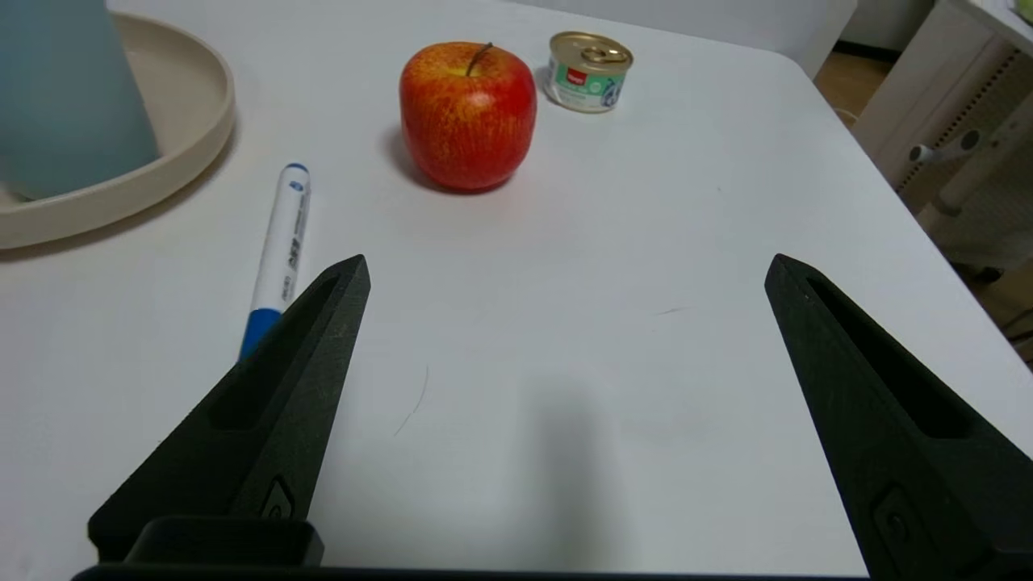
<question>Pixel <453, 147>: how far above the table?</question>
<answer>3.7 cm</answer>
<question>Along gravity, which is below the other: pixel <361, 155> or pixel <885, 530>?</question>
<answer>Pixel <361, 155></answer>
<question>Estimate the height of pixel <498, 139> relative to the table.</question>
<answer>4.4 cm</answer>
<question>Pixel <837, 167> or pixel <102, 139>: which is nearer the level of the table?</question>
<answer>Pixel <837, 167></answer>
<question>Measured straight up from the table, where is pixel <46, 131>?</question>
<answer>4.6 cm</answer>
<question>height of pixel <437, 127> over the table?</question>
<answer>4.6 cm</answer>
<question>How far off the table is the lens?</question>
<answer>19.6 cm</answer>
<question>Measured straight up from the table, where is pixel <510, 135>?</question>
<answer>4.5 cm</answer>
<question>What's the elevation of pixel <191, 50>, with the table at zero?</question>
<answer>2.3 cm</answer>
